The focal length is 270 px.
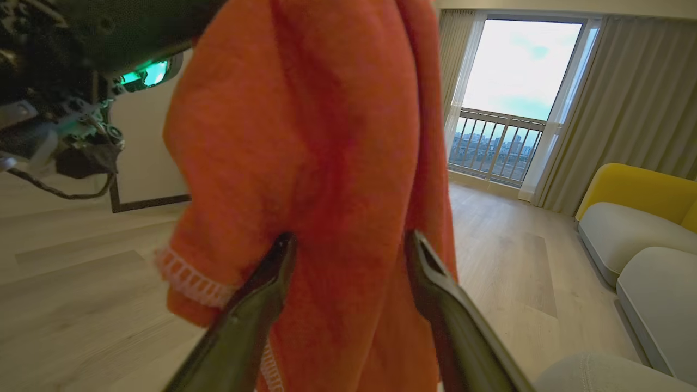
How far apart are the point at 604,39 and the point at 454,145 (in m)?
1.894

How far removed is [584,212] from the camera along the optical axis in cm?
240.4

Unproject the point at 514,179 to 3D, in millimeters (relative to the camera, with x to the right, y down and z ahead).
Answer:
(2192, -220, 3535)

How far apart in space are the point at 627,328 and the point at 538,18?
344.1 cm

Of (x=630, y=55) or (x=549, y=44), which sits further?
(x=549, y=44)

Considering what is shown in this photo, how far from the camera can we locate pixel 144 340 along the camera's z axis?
64.7 cm

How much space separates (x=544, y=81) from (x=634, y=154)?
4.044 feet

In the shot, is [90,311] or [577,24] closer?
[90,311]

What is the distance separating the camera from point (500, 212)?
102.03 inches

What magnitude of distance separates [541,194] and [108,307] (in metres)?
3.971

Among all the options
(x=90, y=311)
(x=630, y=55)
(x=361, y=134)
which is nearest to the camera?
(x=361, y=134)

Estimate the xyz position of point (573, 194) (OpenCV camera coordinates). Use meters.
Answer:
(2.626, -0.019, 3.092)

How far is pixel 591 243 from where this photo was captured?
1808mm

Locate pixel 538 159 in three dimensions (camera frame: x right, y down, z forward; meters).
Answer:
(2.347, -0.454, 3.293)

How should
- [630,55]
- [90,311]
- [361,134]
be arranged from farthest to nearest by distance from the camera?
1. [630,55]
2. [90,311]
3. [361,134]

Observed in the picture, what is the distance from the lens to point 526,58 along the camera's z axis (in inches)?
126.76

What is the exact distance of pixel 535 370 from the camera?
794mm

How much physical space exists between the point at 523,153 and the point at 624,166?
129.7 centimetres

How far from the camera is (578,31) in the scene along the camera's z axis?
2913 mm

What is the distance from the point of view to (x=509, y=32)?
10.679 ft

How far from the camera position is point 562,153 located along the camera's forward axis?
3106mm

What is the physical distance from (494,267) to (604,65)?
9.765 ft
